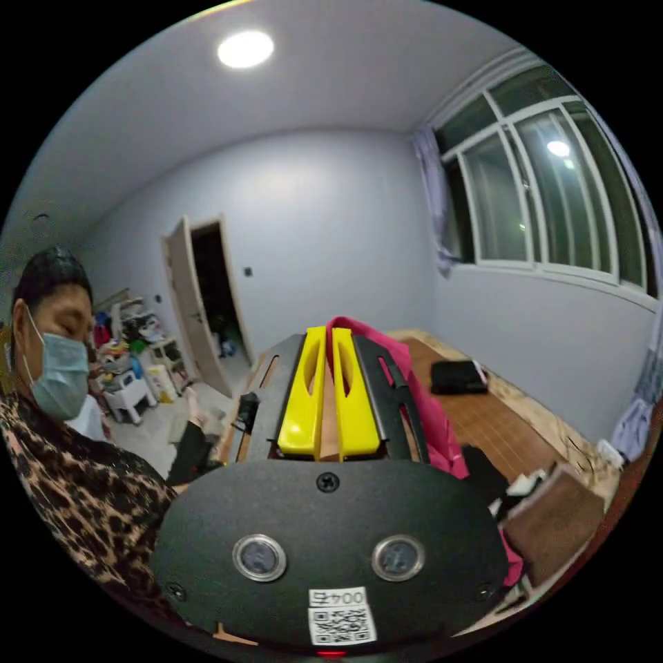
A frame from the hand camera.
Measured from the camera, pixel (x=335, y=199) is 2.10m away.
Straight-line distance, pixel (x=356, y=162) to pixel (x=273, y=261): 1.75m.
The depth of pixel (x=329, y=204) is 2.12m.
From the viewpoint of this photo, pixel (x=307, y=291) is 2.45m away.
